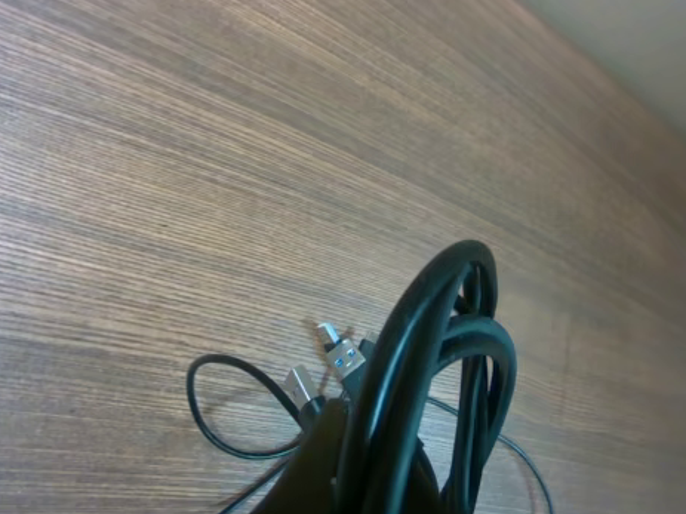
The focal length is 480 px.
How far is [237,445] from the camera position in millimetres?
262

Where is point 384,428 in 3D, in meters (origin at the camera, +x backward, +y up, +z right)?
(-0.071, -0.026, 0.006)

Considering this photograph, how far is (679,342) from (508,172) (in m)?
0.319

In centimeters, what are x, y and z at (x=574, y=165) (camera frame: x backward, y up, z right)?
(-46.6, 9.1, 22.9)

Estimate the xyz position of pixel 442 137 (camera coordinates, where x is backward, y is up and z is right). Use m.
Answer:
(-0.375, 0.095, 0.078)

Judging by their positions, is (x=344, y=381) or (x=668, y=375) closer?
(x=344, y=381)

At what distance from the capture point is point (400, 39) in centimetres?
36.7

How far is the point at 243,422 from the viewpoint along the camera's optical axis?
265 millimetres

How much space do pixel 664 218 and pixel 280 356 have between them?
1.665ft

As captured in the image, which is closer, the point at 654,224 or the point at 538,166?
the point at 538,166

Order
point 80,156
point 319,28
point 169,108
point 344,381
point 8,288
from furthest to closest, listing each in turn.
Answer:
point 319,28, point 344,381, point 169,108, point 80,156, point 8,288

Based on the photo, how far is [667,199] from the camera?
0.562 meters

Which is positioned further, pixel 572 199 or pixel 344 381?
pixel 572 199

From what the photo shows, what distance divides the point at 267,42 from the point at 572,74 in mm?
343

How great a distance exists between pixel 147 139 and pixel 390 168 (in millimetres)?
162

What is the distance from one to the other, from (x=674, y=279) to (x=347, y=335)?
45.4cm

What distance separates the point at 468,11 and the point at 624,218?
0.899 feet

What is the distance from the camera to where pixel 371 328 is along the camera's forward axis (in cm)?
31.7

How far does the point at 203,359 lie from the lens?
0.259 m

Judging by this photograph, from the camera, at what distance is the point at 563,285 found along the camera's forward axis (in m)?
0.432

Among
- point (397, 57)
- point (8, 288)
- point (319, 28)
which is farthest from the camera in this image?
point (397, 57)

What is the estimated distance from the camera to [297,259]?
29.5 cm

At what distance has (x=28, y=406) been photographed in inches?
8.55
